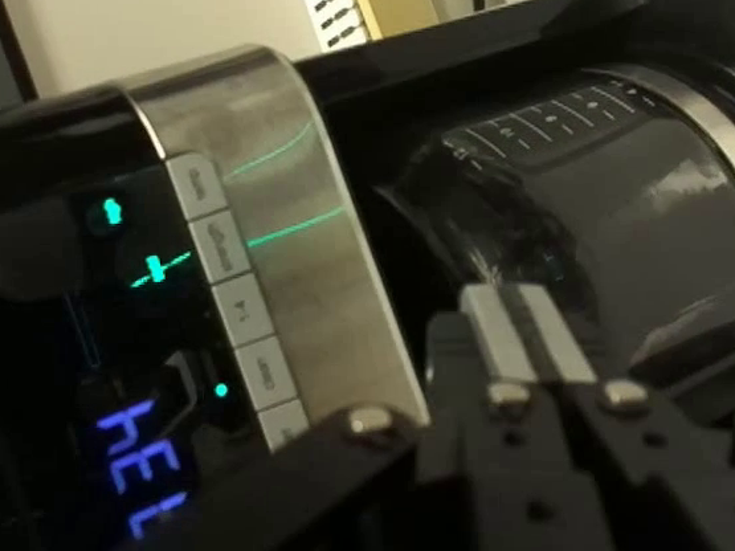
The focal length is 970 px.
Between the point at 591,296 and the lit black display at 37,342, the one more in the foreground is the lit black display at 37,342.
The distance from the lit black display at 37,342 to the point at 591,296 is 6.8 inches.
The depth of the point at 168,204 is 9.2 inches.
